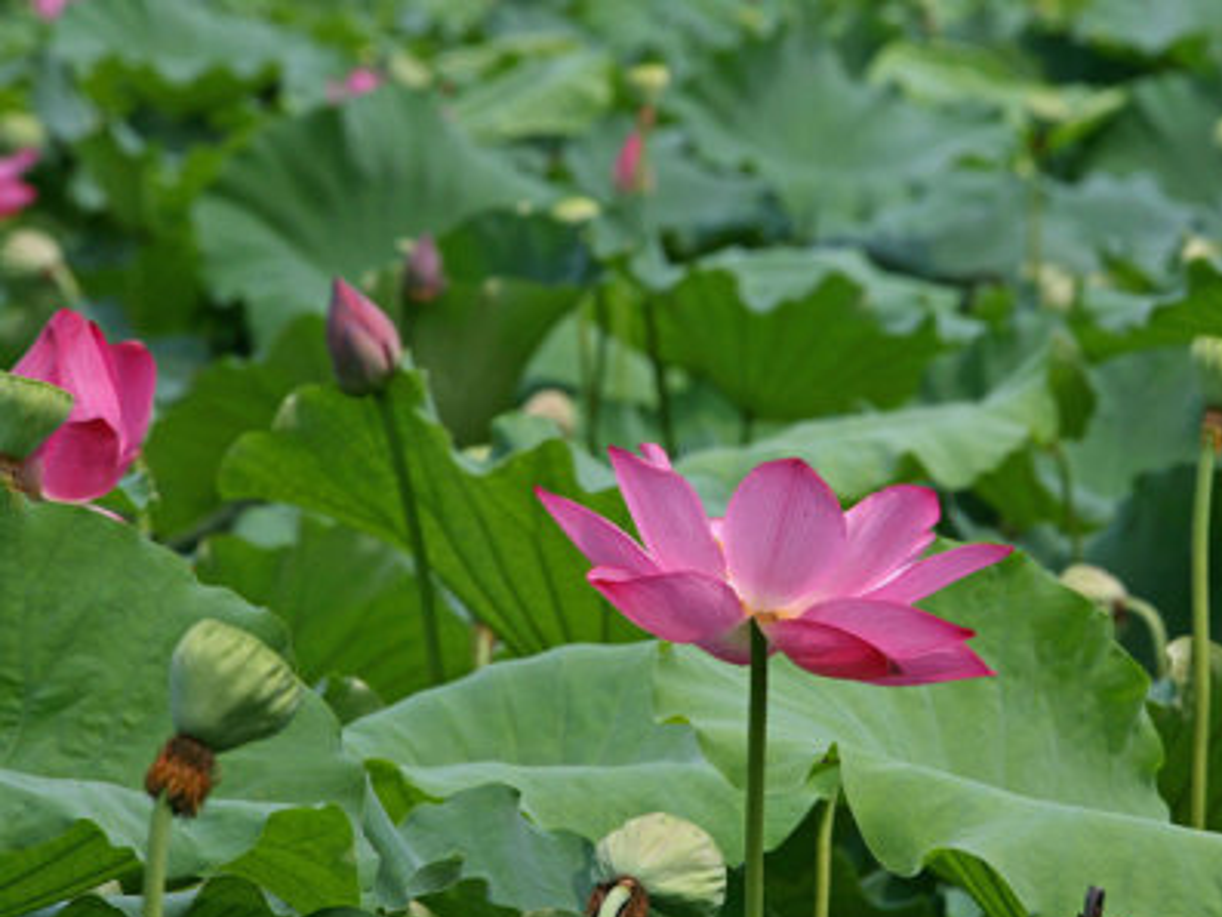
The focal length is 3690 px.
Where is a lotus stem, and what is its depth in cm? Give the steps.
Pixel: (1205, 607)
Edge pixels: (1198, 829), (1208, 410)
Size in pixels = √((1208 - 1198)² + (829 - 410)²) = 419 px
True size ≈ 24.4 cm
Depth = focal length · true size / size in pixels = 3690 · 24.4 / 419 = 214.9 cm
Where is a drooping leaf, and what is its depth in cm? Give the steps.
Pixel: (450, 509)
Edge pixels: (247, 435), (638, 632)
Size in pixels = √((638 - 247)² + (632 - 435)²) = 438 px
True size ≈ 28.7 cm
Depth = focal length · true size / size in pixels = 3690 · 28.7 / 438 = 241.8 cm
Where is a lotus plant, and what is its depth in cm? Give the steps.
Pixel: (777, 592)
Edge pixels: (537, 493), (968, 678)
Size in pixels = √((968 - 537)² + (678 - 493)²) = 469 px
True size ≈ 22.4 cm
Depth = focal length · true size / size in pixels = 3690 · 22.4 / 469 = 176.2 cm
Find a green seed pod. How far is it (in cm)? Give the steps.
Pixel: (229, 687)
Edge pixels: (173, 650), (284, 724)
Size in pixels = √((284 - 173)² + (724 - 650)²) = 133 px
True size ≈ 5.6 cm
Depth = focal length · true size / size in pixels = 3690 · 5.6 / 133 = 155.4 cm
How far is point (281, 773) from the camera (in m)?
1.819
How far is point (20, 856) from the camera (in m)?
1.691
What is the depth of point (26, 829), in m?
1.679
